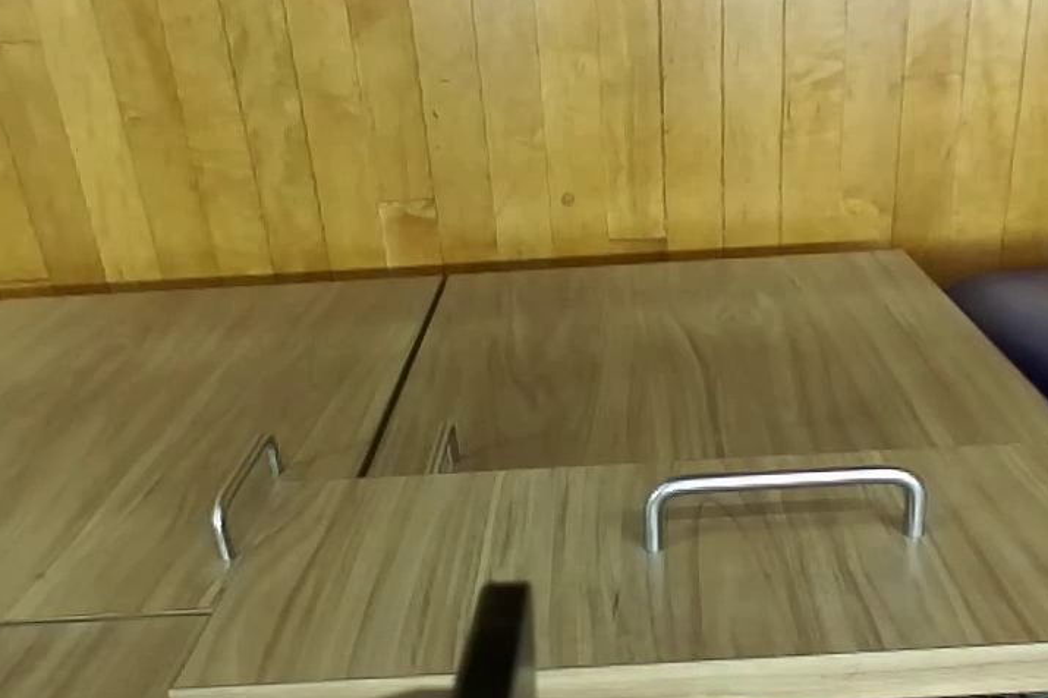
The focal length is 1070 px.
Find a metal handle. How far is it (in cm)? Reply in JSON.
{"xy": [827, 477], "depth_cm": 40.7}
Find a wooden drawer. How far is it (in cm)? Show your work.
Location: (651, 362)
Endpoints: (409, 375), (992, 345)
Apparent size = √((992 - 409)² + (375 - 345)²) = 584 px
Real size ≈ 42.2 cm
Distance = focal length · real size / apparent size = 1070 · 42.2 / 584 = 77.3 cm
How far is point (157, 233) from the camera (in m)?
1.072
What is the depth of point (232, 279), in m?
1.095
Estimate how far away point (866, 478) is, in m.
0.405
